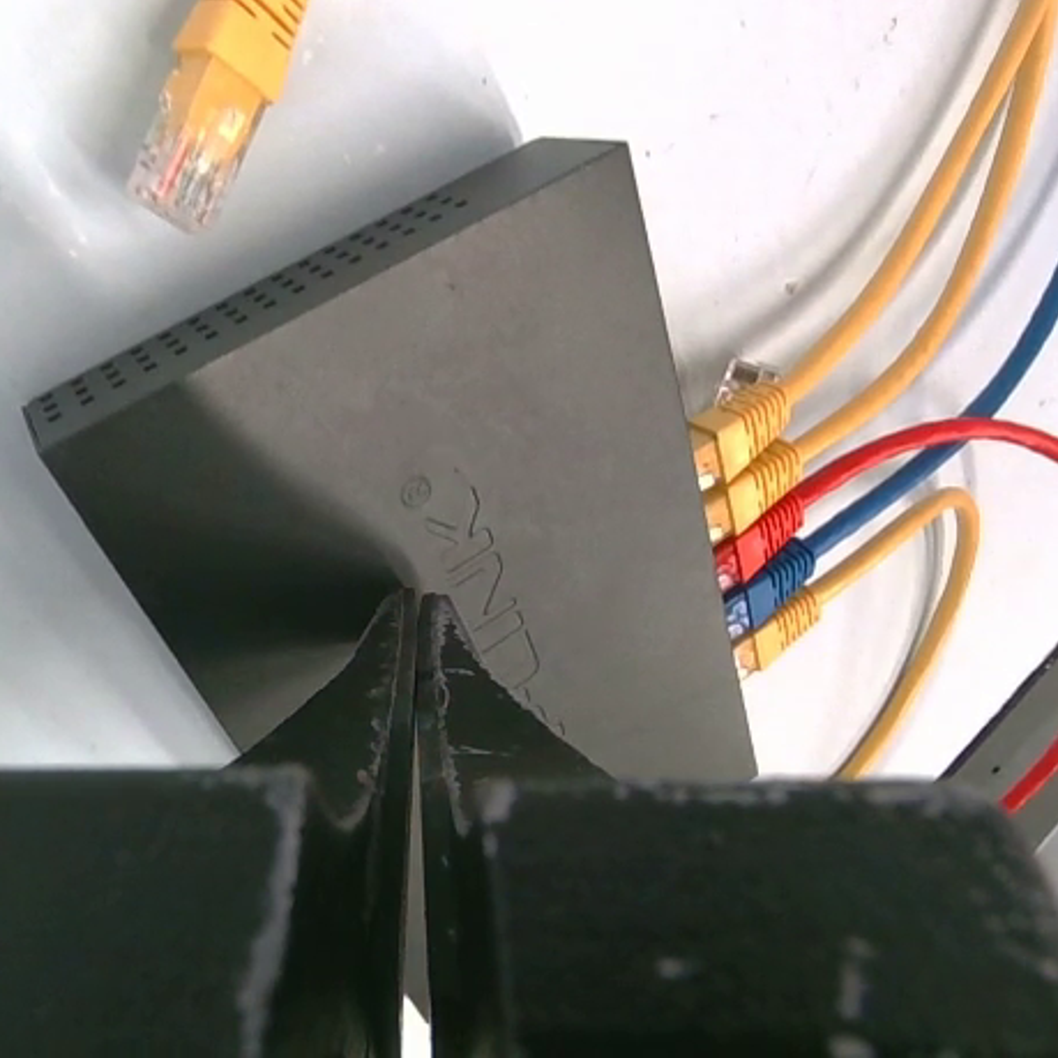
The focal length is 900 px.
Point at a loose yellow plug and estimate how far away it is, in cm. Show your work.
Pixel: (222, 91)
Edges: (174, 65), (274, 99)
Apparent size = √((274 - 174)² + (99 - 65)²) = 106 px
Physical size ≈ 1.4 cm
Distance from the camera = focal length × physical size / apparent size = 900 × 1.4 / 106 = 11.9 cm
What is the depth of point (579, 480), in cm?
15.6
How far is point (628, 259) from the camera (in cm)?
14.5
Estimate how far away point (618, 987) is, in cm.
3.0
